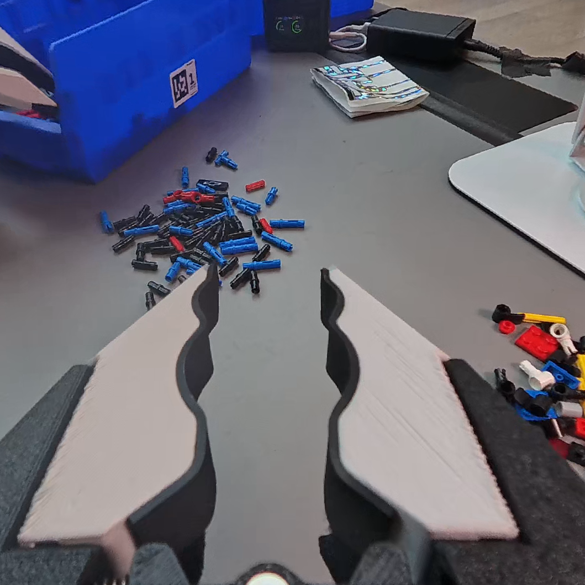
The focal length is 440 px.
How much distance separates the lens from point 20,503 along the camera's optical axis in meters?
0.063

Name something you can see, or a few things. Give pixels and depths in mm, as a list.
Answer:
- booklet (368, 84): 450 mm

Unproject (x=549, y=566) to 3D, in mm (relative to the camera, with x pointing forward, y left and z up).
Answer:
(59, -34, -36)

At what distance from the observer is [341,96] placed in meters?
0.430

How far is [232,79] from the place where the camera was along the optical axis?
19.13 inches

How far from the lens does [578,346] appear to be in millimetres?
234

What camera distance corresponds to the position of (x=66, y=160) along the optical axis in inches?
13.10

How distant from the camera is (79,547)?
58mm

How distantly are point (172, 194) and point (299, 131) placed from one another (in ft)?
0.461

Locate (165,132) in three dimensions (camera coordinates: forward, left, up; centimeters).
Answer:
(40.9, 11.8, 14.5)

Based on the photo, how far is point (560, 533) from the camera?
63mm

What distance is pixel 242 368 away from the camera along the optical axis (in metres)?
0.229
